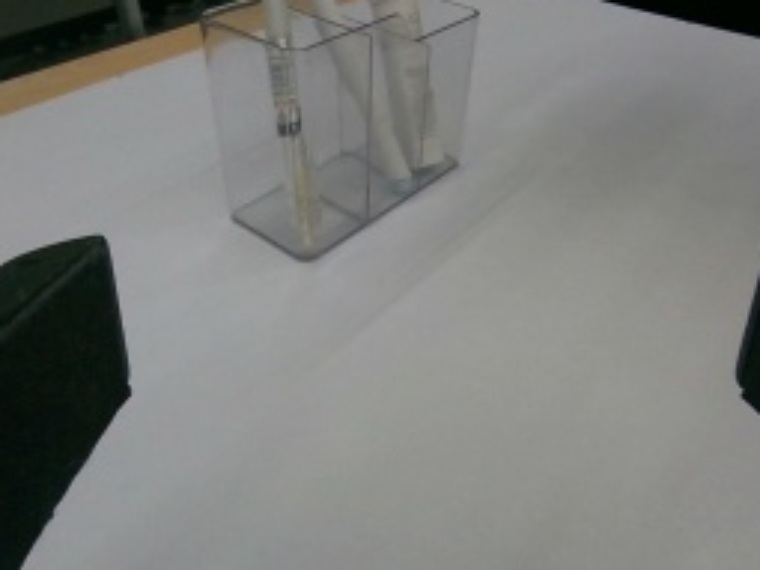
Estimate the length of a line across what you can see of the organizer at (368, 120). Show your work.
Physical size ≈ 13.2 cm
Opposite edges: (220, 146), (468, 72)
Apparent size = sqrt((468 - 220)^2 + (146 - 72)^2) = 259 px
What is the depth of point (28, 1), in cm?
158.4
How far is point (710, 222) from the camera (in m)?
0.337
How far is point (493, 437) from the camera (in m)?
0.234
